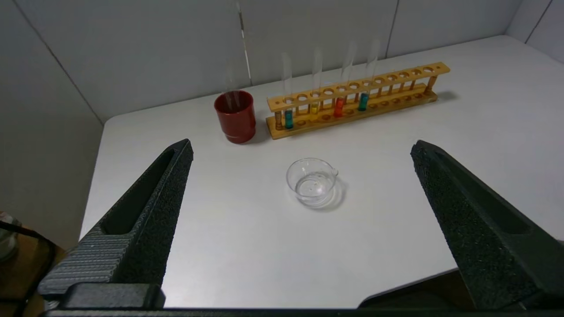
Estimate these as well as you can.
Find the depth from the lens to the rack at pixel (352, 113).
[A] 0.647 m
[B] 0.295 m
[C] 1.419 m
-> A
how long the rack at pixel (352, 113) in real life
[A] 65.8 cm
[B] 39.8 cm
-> B
